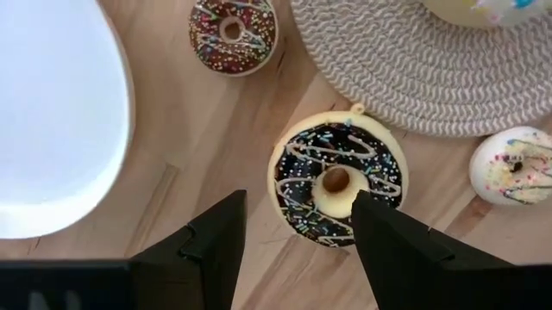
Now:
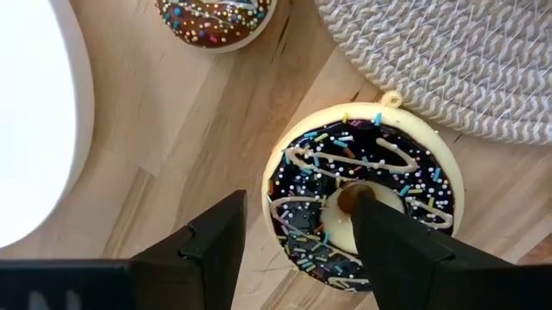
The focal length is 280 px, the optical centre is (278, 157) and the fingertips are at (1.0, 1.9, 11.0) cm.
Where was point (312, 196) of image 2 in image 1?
[306, 177]
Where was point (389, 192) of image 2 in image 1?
[358, 172]
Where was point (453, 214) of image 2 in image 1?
[401, 186]
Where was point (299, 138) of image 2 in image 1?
[296, 136]
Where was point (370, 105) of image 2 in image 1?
[343, 113]
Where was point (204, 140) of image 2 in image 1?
[221, 140]
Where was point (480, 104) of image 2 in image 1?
[417, 111]
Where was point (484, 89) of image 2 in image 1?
[418, 101]
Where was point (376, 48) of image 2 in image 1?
[346, 74]
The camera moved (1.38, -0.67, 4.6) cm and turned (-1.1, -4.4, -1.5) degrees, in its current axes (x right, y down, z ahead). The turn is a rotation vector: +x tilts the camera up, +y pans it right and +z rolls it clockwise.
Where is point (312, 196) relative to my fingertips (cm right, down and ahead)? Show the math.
In image 1: (306, 177)
Lens distortion: small
With the camera's turn undone = (306, 177) rotated by (1.1, 4.4, 1.5) degrees = (327, 173)
Parallax in y = 173 − 196 = -23 px
Pixels from centre = 173 − 157 = 16 px
Depth = (focal length × move down − pixels from centre × move ahead) / parallax = (280 × (-0.67) − 16 × 4.6) / (-23) = (-187.6 − 73.6) / (-23) = -261.2 / (-23) = 11.4 cm
Right of the camera = (x − centre x) × depth / focal length = (312 − 278) × 11.4 / 280 = 1.4 cm
Down from the camera = (y − centre y) × depth / focal length = (196 − 157) × 11.4 / 280 = 1.6 cm
From the fingertips = (right, down, depth) − fingertips = (1.4, 1.6, 11.4) − (1.0, 1.9, 11.0) = (0.4, -0.3, 0.4) cm
If I closed now, would that point be between the fingertips? maybe
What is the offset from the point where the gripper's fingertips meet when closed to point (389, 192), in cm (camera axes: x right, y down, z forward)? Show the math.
In image 1: (358, 172)
Lens distortion: small
With the camera's turn undone = (358, 172) rotated by (1.1, 4.4, 1.5) degrees = (381, 169)
Parallax in y = 169 − 192 = -23 px
Pixels from centre = 169 − 157 = 12 px
Depth = (focal length × move down − pixels from centre × move ahead) / parallax = (280 × (-0.67) − 12 × 4.6) / (-23) = (-187.6 − 55.2) / (-23) = -242.8 / (-23) = 10.6 cm
Right of the camera = (x − centre x) × depth / focal length = (389 − 278) × 10.6 / 280 = 4.2 cm
Down from the camera = (y − centre y) × depth / focal length = (192 − 157) × 10.6 / 280 = 1.3 cm
From the fingertips = (right, down, depth) − fingertips = (4.2, 1.3, 10.6) − (1.0, 1.9, 11.0) = (3.2, -0.6, -0.4) cm
If I closed now, would that point be between the fingertips? maybe
